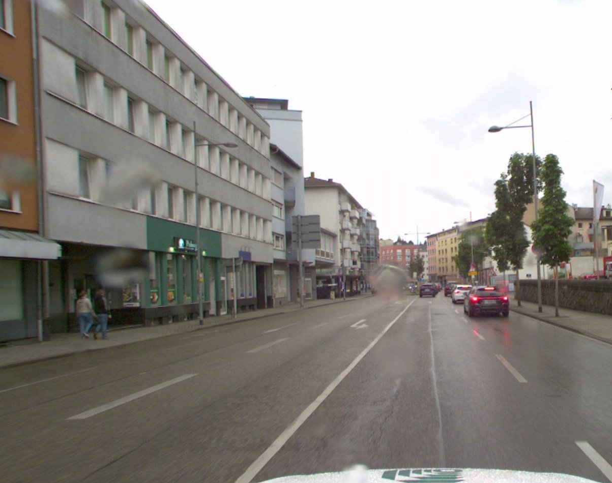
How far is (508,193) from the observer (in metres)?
26.8

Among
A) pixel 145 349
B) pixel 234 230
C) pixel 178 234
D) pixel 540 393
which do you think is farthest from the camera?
pixel 234 230

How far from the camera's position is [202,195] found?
3027 cm

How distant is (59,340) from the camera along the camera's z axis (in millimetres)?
19272

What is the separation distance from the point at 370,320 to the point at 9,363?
12.4 meters

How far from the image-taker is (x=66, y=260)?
22.3 meters

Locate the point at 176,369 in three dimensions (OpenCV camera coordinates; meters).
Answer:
(-2.43, 2.55, 10.45)

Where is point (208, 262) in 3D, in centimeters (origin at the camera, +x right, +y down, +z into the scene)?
(-531, 130, 3083)

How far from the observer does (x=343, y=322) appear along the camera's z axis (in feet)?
68.6

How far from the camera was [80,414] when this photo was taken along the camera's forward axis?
7.05 m

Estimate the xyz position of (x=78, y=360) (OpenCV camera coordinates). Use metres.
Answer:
(-5.61, 3.09, 14.13)

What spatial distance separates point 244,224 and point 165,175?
10662 millimetres

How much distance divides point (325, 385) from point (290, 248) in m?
42.2

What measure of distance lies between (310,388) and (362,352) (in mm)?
4151

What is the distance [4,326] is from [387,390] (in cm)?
1430

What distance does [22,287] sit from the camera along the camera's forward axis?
59.8ft

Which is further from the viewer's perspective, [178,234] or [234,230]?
[234,230]

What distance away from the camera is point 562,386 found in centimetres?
663

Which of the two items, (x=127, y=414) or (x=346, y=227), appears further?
(x=346, y=227)

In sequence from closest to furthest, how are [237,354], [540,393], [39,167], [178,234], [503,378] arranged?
1. [540,393]
2. [503,378]
3. [237,354]
4. [39,167]
5. [178,234]

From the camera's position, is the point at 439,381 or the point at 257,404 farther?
the point at 439,381

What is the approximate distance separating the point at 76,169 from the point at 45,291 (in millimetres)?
4596

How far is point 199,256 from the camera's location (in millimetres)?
25953
